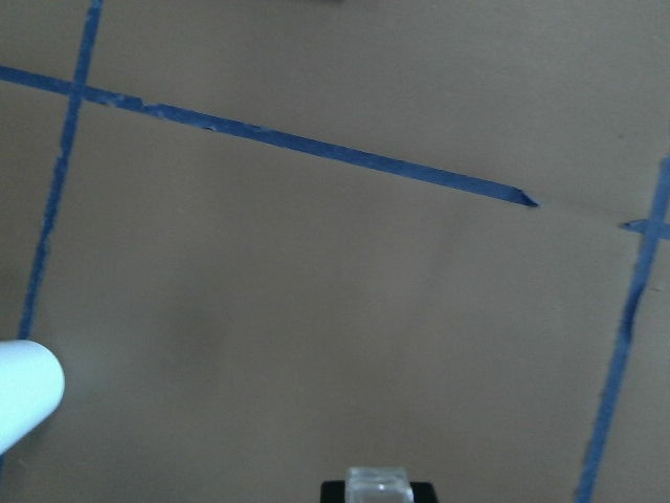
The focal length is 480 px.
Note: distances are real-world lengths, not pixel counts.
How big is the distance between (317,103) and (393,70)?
5.4 cm

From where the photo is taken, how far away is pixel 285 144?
1.065ft

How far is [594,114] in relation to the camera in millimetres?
309

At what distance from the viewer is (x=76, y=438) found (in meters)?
0.339

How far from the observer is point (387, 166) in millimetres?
320

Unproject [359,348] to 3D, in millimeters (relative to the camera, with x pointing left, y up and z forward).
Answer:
(-16, -66, 323)

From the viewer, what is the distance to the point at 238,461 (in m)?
0.331

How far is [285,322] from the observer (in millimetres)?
327

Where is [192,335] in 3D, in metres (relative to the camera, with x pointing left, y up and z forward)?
(0.099, -0.059, 0.332)

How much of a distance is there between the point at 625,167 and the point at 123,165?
33.2 cm

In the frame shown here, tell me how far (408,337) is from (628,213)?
162mm

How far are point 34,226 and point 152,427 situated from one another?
0.162m

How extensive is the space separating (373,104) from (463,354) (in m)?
0.175

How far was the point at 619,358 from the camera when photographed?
1.020ft

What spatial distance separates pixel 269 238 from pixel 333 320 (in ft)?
0.229

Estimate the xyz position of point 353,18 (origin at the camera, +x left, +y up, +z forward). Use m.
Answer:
(-0.011, 0.153, 0.320)

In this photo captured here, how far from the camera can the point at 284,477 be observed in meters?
0.329

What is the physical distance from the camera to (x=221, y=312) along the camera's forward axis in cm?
33.0
